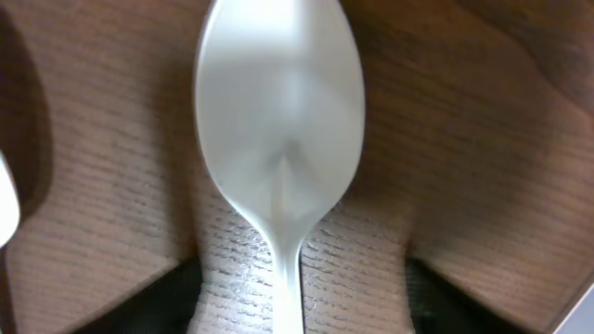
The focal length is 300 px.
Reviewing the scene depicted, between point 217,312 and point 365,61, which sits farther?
point 217,312

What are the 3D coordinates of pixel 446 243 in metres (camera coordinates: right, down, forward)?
(0.047, 0.024, 0.096)

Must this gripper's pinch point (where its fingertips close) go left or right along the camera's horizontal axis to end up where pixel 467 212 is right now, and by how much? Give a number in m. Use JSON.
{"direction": "right", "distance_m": 0.052}

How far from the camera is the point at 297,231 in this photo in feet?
0.281

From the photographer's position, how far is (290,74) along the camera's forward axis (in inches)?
2.68

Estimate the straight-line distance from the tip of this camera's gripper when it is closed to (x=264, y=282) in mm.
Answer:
12

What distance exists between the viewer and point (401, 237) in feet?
0.310

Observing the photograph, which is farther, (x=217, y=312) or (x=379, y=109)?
(x=217, y=312)

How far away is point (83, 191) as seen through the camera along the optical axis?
0.086 metres

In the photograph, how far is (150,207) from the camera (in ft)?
0.289

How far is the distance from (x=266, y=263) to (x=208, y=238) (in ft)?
0.066

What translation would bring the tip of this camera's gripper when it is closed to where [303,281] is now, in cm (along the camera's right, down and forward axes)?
(0.2, 0.4, 0.4)

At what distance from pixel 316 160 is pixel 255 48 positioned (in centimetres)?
3.0

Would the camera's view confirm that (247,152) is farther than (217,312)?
No

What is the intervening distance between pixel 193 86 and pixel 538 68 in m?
0.088

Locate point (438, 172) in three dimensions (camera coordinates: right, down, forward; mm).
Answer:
(40, 1, 87)

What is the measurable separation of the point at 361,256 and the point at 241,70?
67 millimetres

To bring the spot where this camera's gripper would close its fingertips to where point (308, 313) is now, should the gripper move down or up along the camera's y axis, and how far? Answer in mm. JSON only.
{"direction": "down", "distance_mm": 17}

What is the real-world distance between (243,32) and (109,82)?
0.124 ft

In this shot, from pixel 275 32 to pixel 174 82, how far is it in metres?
0.029

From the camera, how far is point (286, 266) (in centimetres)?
9.3

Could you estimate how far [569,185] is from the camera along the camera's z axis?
0.090 meters

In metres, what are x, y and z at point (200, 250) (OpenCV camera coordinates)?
(-0.031, 0.026, 0.094)

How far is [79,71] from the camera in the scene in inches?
2.91

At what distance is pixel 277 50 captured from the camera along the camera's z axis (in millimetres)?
66
